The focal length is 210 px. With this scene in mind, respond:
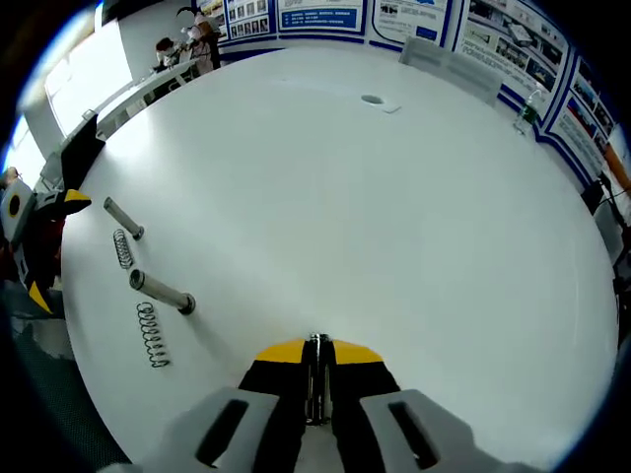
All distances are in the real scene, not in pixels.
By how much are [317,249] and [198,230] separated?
0.346 ft

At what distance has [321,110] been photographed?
25.9cm

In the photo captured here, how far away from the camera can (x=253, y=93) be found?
1.018 feet

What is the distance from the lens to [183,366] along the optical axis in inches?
4.19

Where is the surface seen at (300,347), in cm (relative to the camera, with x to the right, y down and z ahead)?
(-1.0, 5.4, 9.8)

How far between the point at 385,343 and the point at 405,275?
51 mm

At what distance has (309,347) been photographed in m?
0.103

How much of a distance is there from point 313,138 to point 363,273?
0.548ft

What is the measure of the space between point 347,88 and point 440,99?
0.240 meters

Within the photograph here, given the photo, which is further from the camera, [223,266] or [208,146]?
[208,146]

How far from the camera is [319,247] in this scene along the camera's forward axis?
153 mm

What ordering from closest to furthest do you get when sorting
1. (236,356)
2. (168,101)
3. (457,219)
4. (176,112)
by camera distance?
(236,356) → (457,219) → (176,112) → (168,101)

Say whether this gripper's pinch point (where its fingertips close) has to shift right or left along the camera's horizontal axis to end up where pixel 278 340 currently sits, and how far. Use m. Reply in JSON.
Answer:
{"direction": "left", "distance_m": 0.030}

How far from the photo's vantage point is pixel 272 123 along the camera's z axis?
0.788 feet

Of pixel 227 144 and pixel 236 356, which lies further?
pixel 227 144

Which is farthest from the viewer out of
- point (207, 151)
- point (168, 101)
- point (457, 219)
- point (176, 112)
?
point (168, 101)

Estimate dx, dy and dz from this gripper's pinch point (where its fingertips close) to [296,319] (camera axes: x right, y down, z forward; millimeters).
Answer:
(-19, -13, 2)

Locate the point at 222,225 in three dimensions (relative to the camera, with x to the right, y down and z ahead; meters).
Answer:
(-0.082, -0.016, 0.162)

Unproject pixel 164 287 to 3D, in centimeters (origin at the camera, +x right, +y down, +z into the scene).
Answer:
(-9.5, 2.7, 10.0)

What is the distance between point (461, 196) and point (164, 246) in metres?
0.302

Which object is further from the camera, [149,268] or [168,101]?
[168,101]

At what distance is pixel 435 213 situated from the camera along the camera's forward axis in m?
0.170

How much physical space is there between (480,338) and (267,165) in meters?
0.251

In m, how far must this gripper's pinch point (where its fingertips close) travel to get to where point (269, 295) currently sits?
0.047

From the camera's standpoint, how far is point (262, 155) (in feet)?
0.674

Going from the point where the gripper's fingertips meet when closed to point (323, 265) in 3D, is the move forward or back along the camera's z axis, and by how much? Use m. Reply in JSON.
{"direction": "forward", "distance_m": 0.021}

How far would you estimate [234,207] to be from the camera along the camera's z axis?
171 mm
